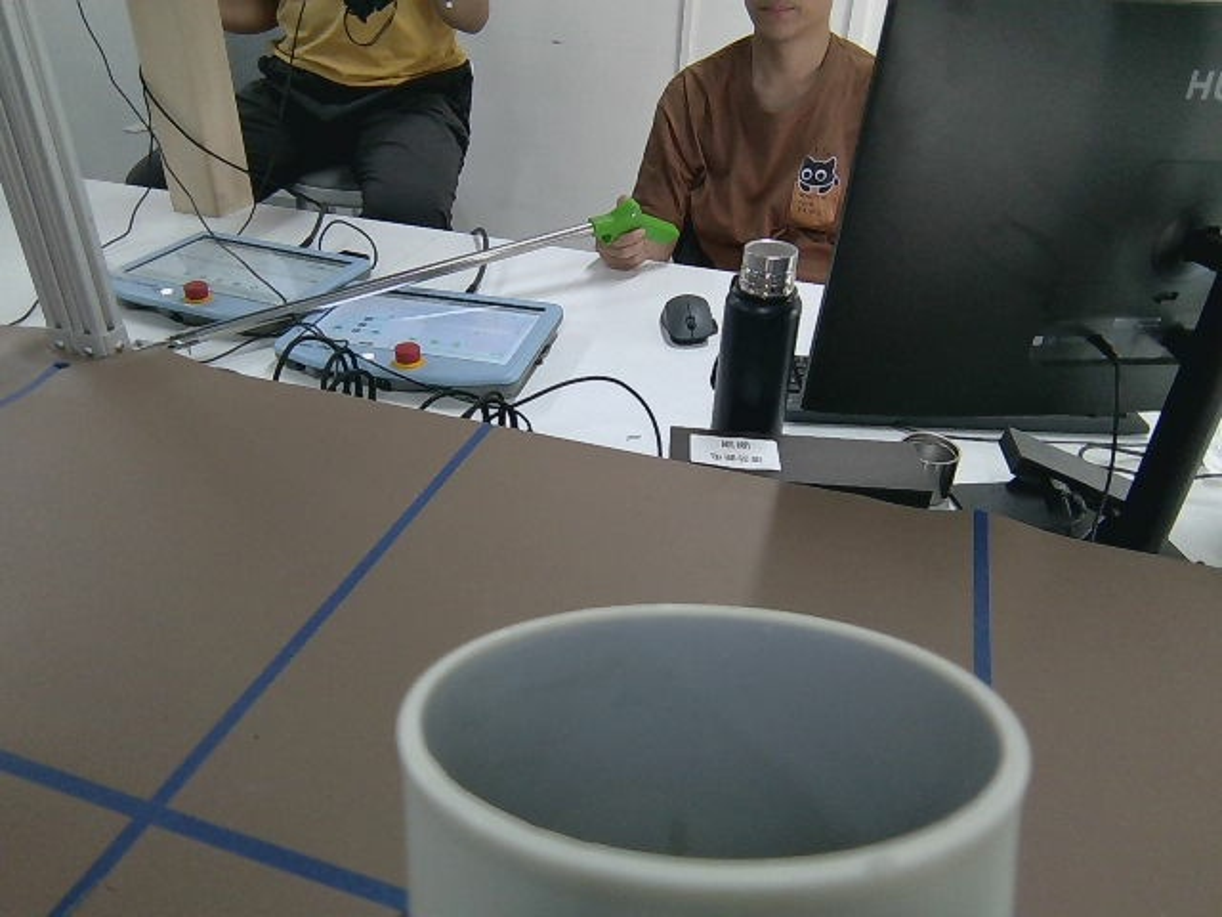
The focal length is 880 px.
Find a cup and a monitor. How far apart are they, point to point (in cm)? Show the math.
Cup: at (638, 759), depth ≈ 15.7 cm
Monitor: at (1037, 172), depth ≈ 61.5 cm
Difference across the image ≈ 38.5 cm
Depth difference = 61.5 − 15.7 = 45.8 cm
Straight-line distance = √(difference across the image² + depth difference²) = √(38.5² + 45.8²) = 59.8 cm
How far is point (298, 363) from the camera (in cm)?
101.2
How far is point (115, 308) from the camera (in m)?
0.810
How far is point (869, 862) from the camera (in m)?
0.100
